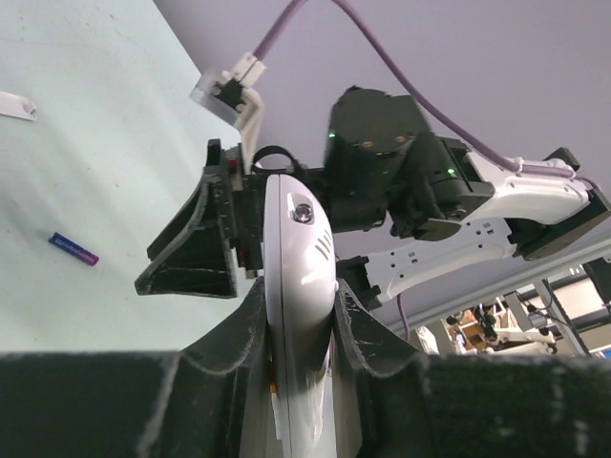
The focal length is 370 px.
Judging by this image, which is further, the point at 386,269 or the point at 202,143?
the point at 202,143

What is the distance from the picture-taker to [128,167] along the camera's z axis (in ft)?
1.492

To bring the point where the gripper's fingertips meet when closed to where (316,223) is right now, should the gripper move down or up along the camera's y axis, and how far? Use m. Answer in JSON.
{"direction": "up", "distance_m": 0.020}

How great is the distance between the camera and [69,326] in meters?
0.301

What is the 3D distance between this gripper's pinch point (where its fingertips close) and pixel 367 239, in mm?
732

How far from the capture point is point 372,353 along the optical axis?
3.17 inches

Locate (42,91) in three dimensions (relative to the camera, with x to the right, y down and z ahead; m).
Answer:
(-0.290, -0.153, 0.401)

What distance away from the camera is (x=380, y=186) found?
278 mm

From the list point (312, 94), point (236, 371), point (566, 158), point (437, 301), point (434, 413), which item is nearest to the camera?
point (434, 413)

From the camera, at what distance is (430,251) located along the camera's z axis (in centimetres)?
50.7

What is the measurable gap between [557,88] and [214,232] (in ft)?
2.346

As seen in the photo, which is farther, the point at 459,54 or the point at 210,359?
the point at 459,54

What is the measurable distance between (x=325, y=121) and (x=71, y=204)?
554 mm

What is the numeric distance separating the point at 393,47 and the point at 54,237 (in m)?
0.664

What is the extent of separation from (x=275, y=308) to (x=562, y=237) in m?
0.449

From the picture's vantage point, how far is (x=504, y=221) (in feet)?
1.569

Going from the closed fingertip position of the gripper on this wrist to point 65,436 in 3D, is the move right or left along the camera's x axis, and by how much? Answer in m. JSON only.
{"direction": "left", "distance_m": 0.018}

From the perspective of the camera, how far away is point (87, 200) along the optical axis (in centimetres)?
37.9

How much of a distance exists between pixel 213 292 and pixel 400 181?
0.571 feet

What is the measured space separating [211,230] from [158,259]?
0.168 feet

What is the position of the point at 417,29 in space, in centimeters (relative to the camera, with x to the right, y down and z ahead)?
(20.6, -38.5, 70.1)

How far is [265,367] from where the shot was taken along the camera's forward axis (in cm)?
10.6

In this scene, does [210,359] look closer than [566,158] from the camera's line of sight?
Yes

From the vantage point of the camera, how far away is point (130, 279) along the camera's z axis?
37.6 cm

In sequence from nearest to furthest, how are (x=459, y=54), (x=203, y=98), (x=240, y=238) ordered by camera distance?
(x=203, y=98) < (x=240, y=238) < (x=459, y=54)

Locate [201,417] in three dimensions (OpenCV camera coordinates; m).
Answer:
(-0.014, 0.024, 0.048)

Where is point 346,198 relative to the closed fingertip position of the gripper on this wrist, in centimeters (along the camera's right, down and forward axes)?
(3.1, -4.3, 14.0)
